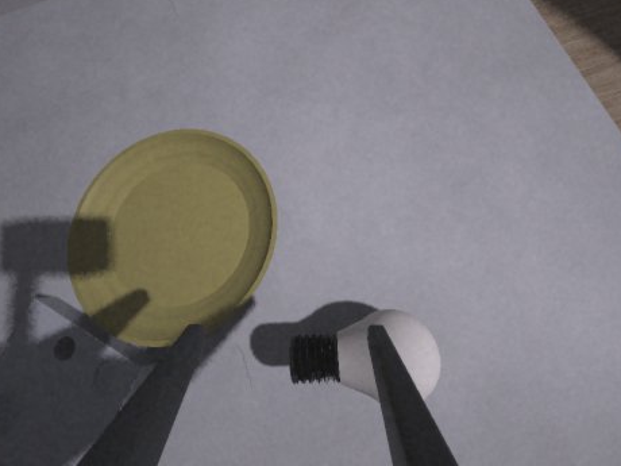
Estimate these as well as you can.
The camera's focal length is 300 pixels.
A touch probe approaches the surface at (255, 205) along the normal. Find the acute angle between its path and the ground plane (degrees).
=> about 64 degrees
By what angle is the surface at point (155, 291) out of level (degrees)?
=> about 0 degrees
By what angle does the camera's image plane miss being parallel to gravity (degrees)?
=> about 78 degrees
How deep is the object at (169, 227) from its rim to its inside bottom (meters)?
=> about 0.01 m
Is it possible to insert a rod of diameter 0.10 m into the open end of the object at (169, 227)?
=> yes
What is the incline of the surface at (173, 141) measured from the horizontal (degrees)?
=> about 33 degrees
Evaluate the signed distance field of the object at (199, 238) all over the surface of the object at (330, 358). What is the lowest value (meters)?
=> about 0.04 m
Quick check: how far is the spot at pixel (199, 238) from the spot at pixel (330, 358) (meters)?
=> about 0.12 m
